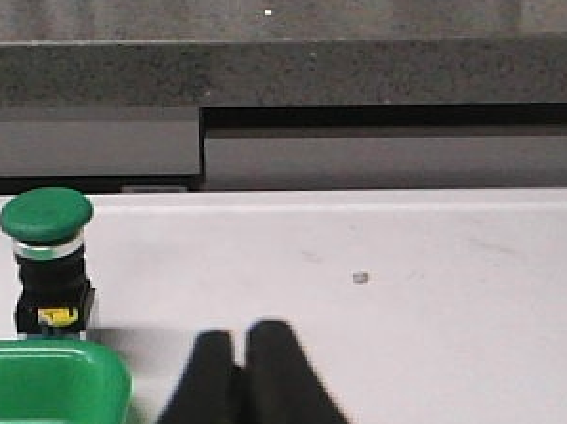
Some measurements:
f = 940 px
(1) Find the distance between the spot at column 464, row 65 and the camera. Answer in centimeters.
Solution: Its depth is about 51.7 centimeters.
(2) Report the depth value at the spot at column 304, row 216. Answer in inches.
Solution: About 21.2 inches from the camera.
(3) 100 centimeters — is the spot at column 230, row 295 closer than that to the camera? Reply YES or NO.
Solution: YES
